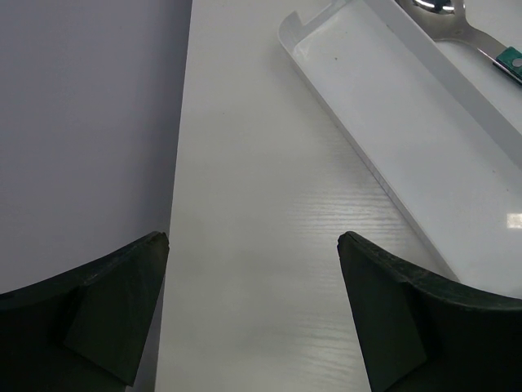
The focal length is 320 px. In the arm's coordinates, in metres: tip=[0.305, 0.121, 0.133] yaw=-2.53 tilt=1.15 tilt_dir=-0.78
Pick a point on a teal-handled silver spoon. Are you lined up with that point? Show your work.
Teal-handled silver spoon: at (441, 18)
Where the gripper would land if lowered straight down: (309, 250)
Error right in the picture ≈ 0.109 m
Error up in the picture ≈ 0.161 m
Picture right, in the arm's axes = (cos(yaw), sin(yaw)) = (cos(-2.53), sin(-2.53)) = (-0.819, -0.574)
Picture up, in the arm's axes = (-sin(yaw), cos(yaw)) = (0.574, -0.819)
Move = error right * picture right + error up * picture up = 0.109 * (-0.819, -0.574) + 0.161 * (0.574, -0.819) = (0.003, -0.194) m
Goal = tip + move = (0.305, 0.121) + (0.003, -0.194) = (0.308, -0.073) m
Distance to move = sqrt(0.003^2 + (-0.194)^2) = 0.194 m
Lined up (within 0.02 m)? 0.194 >= 0.02, so no
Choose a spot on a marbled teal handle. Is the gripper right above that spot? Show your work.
Marbled teal handle: at (510, 59)
Where the gripper would land if lowered straight down: (309, 250)
Error right in the picture ≈ 0.144 m
Error up in the picture ≈ 0.119 m
Picture right, in the arm's axes = (cos(yaw), sin(yaw)) = (cos(-2.53), sin(-2.53)) = (-0.819, -0.574)
Picture up, in the arm's axes = (-sin(yaw), cos(yaw)) = (0.574, -0.819)
Move = error right * picture right + error up * picture up = 0.144 * (-0.819, -0.574) + 0.119 * (0.574, -0.819) = (-0.050, -0.180) m
Goal = tip + move = (0.305, 0.121) + (-0.050, -0.180) = (0.255, -0.059) m
Distance to move = sqrt((-0.050)^2 + (-0.180)^2) = 0.187 m
Lined up (within 0.02 m)? 0.187 >= 0.02, so no
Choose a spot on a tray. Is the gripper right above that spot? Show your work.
Tray: at (434, 158)
Where the gripper would land if lowered straight down: (309, 250)
Error right in the picture ≈ 0.094 m
Error up in the picture ≈ 0.061 m
Picture right, in the arm's axes = (cos(yaw), sin(yaw)) = (cos(-2.53), sin(-2.53)) = (-0.819, -0.574)
Picture up, in the arm's axes = (-sin(yaw), cos(yaw)) = (0.574, -0.819)
Move = error right * picture right + error up * picture up = 0.094 * (-0.819, -0.574) + 0.061 * (0.574, -0.819) = (-0.042, -0.104) m
Goal = tip + move = (0.305, 0.121) + (-0.042, -0.104) = (0.263, 0.017) m
Distance to move = sqrt((-0.042)^2 + (-0.104)^2) = 0.112 m
Lined up (within 0.02 m)? 0.112 >= 0.02, so no
